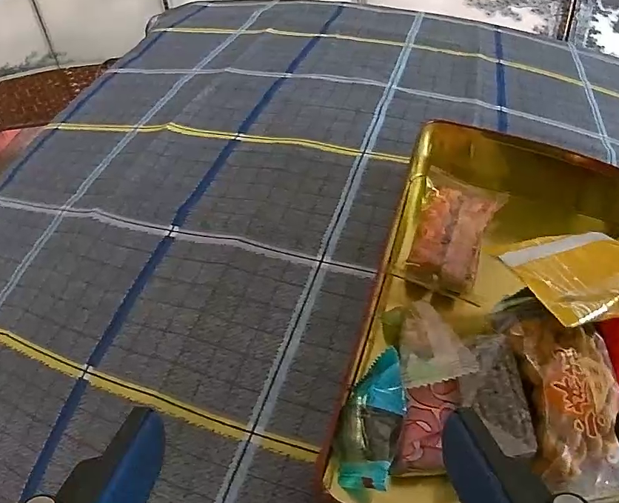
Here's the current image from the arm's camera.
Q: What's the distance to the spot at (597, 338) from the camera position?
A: roughly 0.166 metres
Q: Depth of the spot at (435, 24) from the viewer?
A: roughly 0.507 metres
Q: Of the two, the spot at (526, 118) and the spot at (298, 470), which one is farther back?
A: the spot at (526, 118)
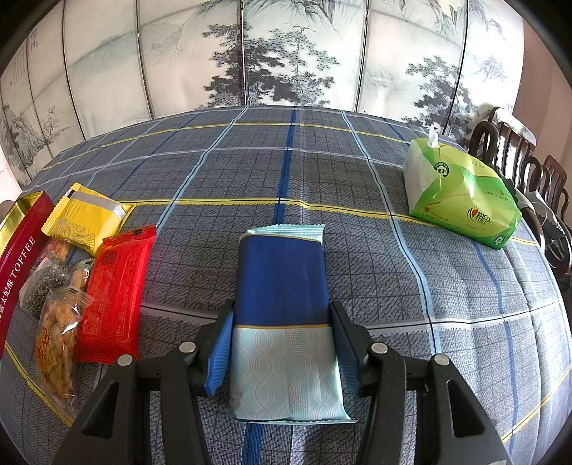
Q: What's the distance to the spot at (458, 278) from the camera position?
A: roughly 0.136 metres
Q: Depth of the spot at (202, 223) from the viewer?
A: roughly 0.171 metres
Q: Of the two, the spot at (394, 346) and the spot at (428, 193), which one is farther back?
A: the spot at (428, 193)
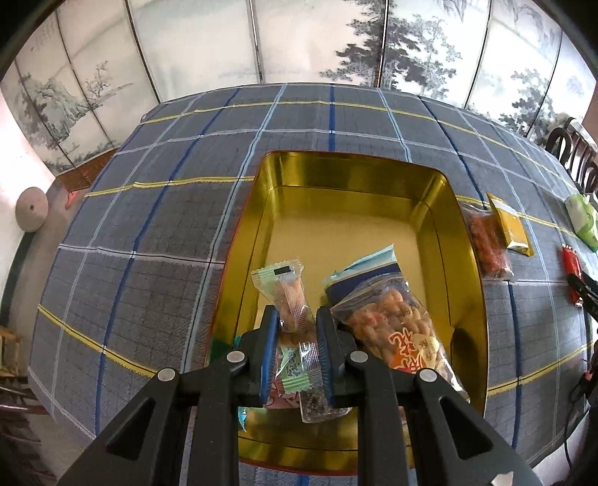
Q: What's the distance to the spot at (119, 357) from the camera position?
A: roughly 0.151 metres
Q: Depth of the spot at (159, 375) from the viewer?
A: roughly 0.061 metres
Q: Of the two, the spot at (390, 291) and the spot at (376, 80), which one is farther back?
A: the spot at (376, 80)
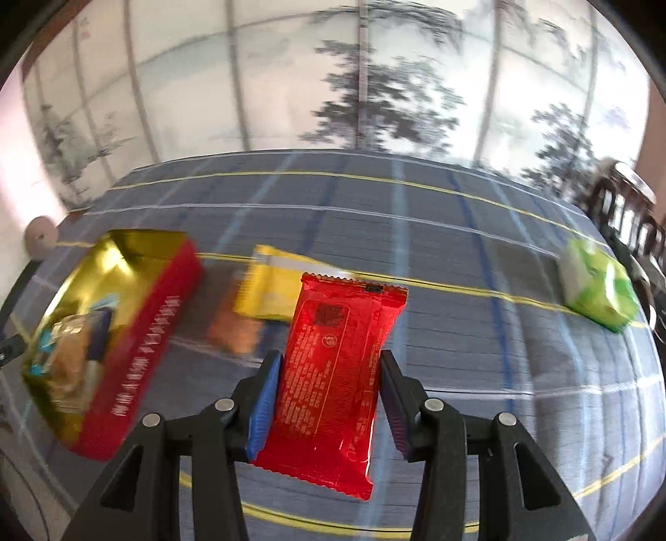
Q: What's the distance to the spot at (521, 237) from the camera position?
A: roughly 0.292 metres
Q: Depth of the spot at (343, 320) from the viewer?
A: roughly 0.123 metres
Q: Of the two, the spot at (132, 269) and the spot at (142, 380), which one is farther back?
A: the spot at (132, 269)
